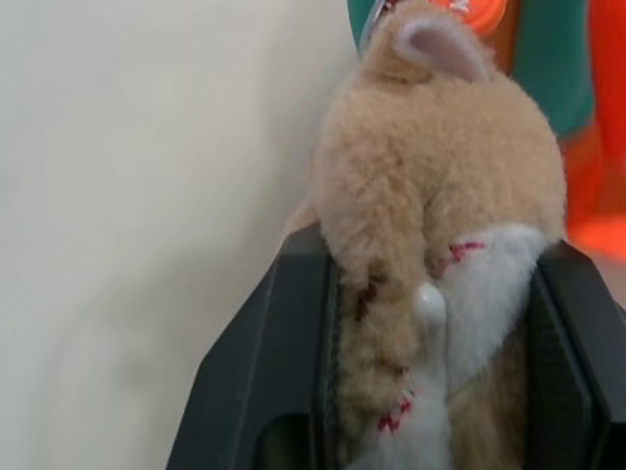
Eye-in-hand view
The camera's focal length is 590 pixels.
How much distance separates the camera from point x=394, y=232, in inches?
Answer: 2.9
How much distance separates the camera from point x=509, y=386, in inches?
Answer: 2.8
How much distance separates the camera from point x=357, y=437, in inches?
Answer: 2.8
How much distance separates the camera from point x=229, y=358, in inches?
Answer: 2.6
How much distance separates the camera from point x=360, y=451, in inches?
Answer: 2.8
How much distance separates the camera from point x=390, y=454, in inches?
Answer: 2.8
